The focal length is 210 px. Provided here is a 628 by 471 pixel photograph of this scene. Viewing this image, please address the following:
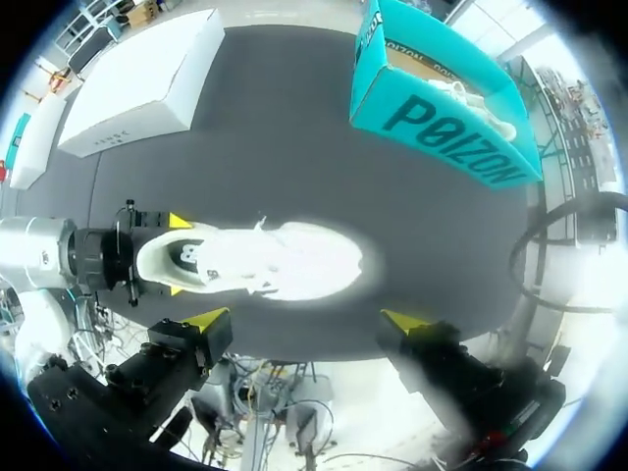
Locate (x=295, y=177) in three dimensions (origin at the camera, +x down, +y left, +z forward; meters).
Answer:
(-0.090, 0.018, 0.304)

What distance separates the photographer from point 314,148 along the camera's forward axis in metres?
0.306

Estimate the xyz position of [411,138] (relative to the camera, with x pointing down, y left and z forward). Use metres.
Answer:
(-0.166, -0.176, 0.291)

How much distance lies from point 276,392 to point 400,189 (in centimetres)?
113.4

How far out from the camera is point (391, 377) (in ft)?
3.718

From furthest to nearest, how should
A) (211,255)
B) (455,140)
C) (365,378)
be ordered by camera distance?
(365,378) → (455,140) → (211,255)

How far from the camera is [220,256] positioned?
8.14 inches

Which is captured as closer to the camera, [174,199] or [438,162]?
[174,199]

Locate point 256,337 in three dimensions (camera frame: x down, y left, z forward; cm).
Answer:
(16.5, 8.4, 30.6)

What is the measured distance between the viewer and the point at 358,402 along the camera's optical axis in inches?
44.17

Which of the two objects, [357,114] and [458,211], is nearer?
[357,114]

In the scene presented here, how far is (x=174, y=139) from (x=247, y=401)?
1.138m

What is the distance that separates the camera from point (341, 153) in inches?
12.20

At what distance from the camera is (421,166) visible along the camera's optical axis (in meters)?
0.323

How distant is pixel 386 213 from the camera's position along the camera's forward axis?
31.8cm

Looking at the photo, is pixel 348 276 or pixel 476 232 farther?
pixel 476 232

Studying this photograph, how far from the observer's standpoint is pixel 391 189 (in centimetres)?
31.8

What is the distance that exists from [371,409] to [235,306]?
161.3 cm

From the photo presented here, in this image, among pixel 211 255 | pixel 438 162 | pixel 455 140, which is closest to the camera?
pixel 211 255

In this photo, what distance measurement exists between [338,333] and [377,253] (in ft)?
0.481

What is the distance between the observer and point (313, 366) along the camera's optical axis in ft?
3.216

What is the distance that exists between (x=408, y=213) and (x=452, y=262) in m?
0.146

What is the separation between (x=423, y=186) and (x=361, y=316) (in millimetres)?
252
